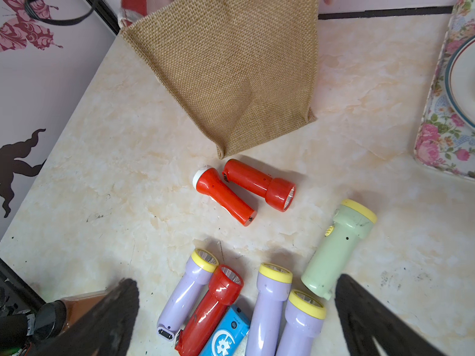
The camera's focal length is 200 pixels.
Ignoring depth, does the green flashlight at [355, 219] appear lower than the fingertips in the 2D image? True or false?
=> false
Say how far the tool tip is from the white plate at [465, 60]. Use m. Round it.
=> 0.44 m
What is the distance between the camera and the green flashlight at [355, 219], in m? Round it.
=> 0.26 m
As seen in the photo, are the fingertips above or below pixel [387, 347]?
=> above
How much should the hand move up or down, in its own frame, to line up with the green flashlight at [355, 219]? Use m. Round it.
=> 0.08 m down
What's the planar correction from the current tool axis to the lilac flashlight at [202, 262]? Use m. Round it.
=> 0.05 m to the left; 0.16 m down
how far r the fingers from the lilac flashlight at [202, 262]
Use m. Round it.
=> 0.22 m
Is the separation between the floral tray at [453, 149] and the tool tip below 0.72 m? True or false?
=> true
